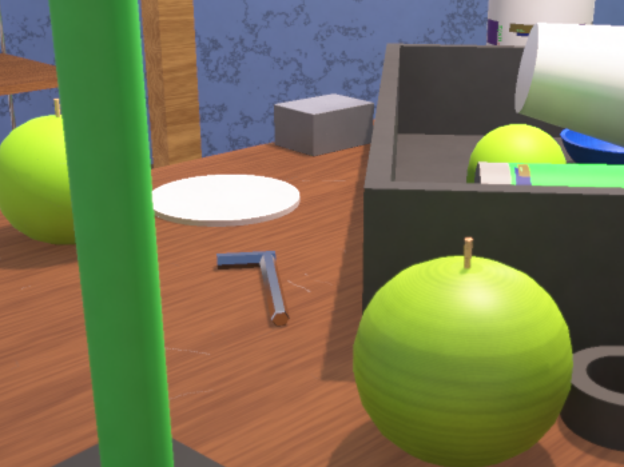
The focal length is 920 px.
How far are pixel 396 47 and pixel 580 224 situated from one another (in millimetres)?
389

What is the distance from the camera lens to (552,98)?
22.80 inches

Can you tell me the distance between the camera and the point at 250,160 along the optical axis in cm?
69.9

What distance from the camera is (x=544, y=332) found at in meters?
0.291

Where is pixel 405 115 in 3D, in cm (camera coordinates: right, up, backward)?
(7.7, 9.7, -75.9)

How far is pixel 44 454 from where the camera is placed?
13.02 inches

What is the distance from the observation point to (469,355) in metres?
0.282

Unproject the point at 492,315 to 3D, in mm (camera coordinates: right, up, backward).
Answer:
(57, -26, -287)

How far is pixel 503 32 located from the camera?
762 millimetres

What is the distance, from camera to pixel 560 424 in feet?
1.126

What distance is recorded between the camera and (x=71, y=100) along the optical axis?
227 mm

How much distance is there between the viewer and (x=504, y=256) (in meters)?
0.381

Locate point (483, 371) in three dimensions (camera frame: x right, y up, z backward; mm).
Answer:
(53, -43, -281)
